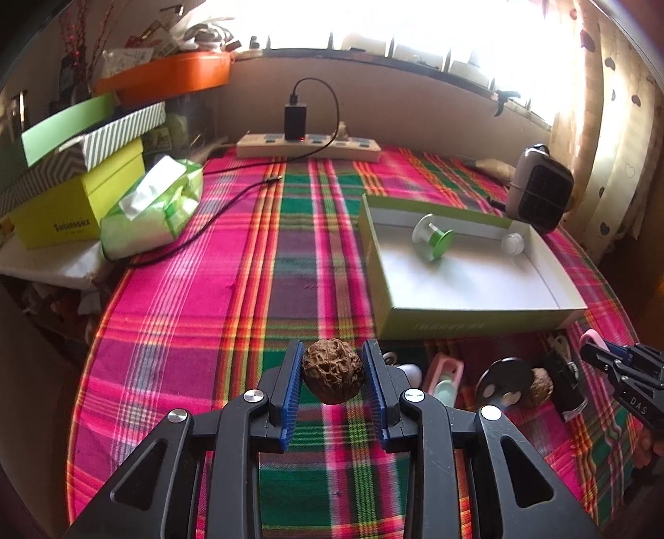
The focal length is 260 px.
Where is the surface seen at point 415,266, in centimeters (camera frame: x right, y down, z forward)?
(7.8, -1.5, 23.0)

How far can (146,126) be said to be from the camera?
23.9 cm

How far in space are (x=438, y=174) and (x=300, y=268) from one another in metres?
0.373

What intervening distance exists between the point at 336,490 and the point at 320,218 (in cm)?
24.5

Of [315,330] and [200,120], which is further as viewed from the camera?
[200,120]

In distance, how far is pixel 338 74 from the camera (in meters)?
0.429

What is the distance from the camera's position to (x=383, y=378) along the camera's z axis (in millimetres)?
87

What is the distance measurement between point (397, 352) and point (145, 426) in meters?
0.177

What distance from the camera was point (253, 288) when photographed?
0.643 ft

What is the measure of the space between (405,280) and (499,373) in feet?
0.366

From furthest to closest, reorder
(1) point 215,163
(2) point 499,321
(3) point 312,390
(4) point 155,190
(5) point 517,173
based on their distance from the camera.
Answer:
1. (1) point 215,163
2. (5) point 517,173
3. (4) point 155,190
4. (2) point 499,321
5. (3) point 312,390

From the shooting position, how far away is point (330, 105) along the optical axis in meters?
0.479

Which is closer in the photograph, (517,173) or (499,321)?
(499,321)

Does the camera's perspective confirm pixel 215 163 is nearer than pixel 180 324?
No

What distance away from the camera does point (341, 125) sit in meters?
0.416

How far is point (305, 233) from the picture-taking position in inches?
9.87

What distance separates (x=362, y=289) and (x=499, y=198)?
405 millimetres

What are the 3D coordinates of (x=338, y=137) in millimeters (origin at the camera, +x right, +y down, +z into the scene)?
(12, -265, 414)

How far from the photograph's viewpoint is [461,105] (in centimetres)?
45.7

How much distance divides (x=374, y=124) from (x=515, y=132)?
0.408 metres

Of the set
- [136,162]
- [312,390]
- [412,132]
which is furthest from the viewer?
[412,132]

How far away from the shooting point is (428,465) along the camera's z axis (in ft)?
0.157

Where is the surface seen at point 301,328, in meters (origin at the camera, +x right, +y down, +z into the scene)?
(-0.022, 0.032, 0.176)
